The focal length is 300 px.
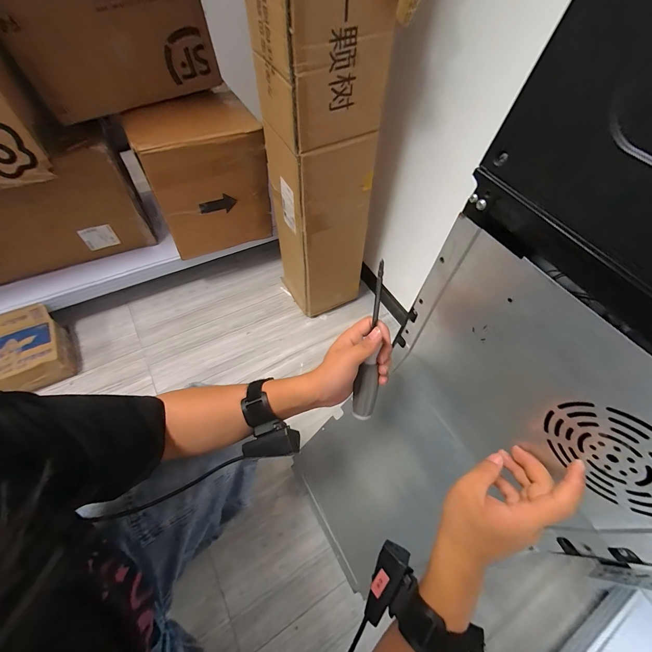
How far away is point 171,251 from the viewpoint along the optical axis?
3.069 feet

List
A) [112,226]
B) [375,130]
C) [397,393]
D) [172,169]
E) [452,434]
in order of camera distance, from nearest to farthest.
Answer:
[452,434] → [397,393] → [375,130] → [172,169] → [112,226]

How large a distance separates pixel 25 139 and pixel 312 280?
66.9 centimetres

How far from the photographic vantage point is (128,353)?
91.4 centimetres

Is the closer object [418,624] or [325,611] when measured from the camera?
[418,624]

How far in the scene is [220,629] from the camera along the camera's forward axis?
60.8 cm

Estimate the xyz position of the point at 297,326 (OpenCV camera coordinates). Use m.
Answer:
(-0.095, 0.001, 1.002)

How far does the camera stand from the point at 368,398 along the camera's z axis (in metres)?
0.387

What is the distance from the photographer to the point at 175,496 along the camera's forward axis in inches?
15.99

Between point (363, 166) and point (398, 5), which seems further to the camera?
point (363, 166)

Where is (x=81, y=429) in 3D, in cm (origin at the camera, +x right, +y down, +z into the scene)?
(-21.9, 9.2, 26.9)

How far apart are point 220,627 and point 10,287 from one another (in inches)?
39.79

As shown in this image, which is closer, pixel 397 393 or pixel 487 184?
pixel 487 184

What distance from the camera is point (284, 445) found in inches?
14.37

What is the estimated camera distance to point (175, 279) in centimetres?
102.4

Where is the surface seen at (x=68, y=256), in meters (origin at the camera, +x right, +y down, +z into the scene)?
(-0.764, -0.208, 0.890)

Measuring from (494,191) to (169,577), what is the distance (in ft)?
2.074

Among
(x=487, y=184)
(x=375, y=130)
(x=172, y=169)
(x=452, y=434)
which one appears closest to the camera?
(x=487, y=184)

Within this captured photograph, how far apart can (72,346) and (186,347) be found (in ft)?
1.004

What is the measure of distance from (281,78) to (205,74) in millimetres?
317

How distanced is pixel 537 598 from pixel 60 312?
143.6 cm

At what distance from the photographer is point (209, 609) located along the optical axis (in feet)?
2.047

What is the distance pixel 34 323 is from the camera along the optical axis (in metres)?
0.821
